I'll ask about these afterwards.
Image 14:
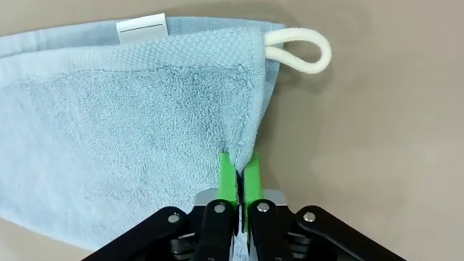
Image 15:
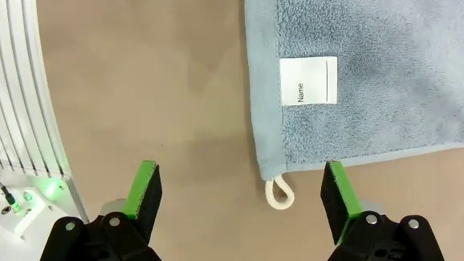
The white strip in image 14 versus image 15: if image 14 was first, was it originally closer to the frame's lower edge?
no
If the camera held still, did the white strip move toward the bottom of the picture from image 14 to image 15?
yes
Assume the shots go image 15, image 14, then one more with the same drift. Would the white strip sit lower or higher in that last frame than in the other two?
higher
